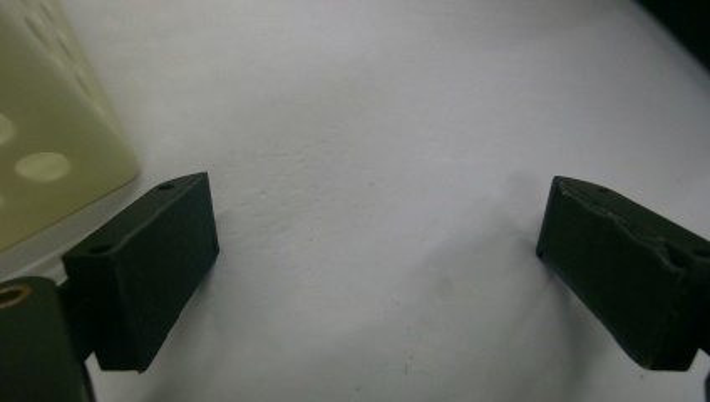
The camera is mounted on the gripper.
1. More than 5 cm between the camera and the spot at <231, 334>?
yes
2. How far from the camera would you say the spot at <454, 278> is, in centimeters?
~9.6 cm
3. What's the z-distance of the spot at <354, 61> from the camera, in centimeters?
~12.7 cm
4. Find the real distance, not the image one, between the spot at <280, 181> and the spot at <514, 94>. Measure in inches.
~3.3 in
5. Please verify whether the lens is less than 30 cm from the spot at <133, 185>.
yes
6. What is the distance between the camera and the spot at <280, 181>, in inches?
~4.2 in
